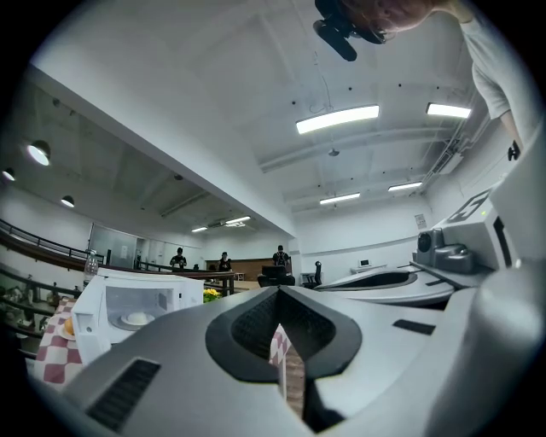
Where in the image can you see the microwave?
[129, 311]

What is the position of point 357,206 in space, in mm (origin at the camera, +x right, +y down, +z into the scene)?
(3209, -592, 4506)

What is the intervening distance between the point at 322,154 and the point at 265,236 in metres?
4.022

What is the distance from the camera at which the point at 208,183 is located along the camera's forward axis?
62.64 inches

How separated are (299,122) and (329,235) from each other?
4143 millimetres

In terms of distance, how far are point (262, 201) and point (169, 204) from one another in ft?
14.503

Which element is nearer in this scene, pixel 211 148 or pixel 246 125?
pixel 211 148

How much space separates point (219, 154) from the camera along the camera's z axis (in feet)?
5.965

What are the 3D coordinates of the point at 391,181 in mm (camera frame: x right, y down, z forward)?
(3710, -1301, 3177)

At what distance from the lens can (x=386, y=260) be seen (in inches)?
146.77

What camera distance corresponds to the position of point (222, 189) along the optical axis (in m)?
1.799

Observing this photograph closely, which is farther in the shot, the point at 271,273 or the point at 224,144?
the point at 224,144

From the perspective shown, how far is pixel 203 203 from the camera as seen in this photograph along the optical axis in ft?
14.980

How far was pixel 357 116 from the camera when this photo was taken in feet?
4.161

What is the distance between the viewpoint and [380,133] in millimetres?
2004

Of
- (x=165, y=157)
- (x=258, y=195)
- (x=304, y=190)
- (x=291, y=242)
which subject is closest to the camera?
(x=165, y=157)

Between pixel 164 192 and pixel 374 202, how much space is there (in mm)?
7904

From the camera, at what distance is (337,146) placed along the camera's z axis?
2.479 metres
